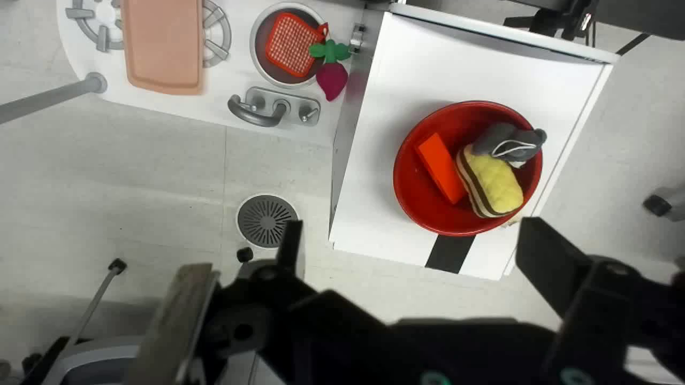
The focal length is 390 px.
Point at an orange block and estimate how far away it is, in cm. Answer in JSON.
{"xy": [434, 154], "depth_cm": 45.5}
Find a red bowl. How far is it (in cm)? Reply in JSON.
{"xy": [460, 121], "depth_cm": 43.6}
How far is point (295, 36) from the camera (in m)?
0.80
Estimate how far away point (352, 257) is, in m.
1.60
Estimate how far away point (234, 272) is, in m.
1.61
